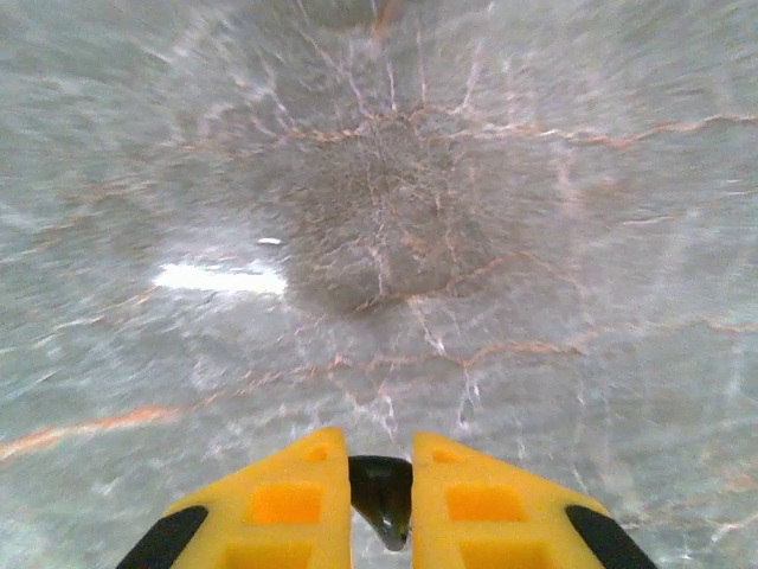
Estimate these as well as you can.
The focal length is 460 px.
Query: Where does the black earbud at column 380, row 498 sit laterally compared with the fingertips, in centimeters? Digits only. Count left as positive.
Result: 0.1
Query: The black earbud at column 380, row 498 relative to the end effector axis, up/down, as seen from the wrist camera, in centimeters? Digits only. Count down as positive.
Result: 0.3
